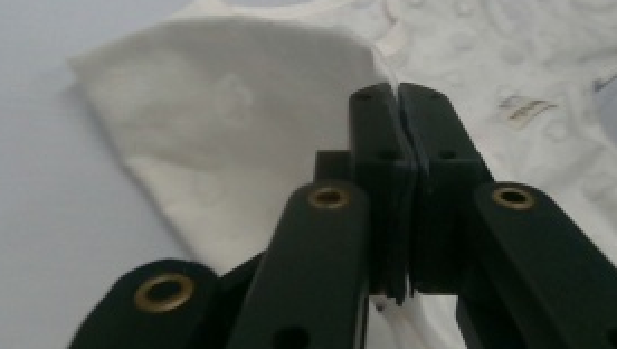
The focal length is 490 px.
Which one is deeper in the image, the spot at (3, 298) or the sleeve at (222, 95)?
The sleeve at (222, 95)

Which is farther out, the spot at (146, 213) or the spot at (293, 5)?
The spot at (293, 5)

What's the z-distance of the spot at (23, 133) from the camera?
0.188 m

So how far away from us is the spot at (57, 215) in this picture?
0.175 m

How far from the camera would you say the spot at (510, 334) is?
0.073 m

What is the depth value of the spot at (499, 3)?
0.318 m

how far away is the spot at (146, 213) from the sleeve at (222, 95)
0.051 m

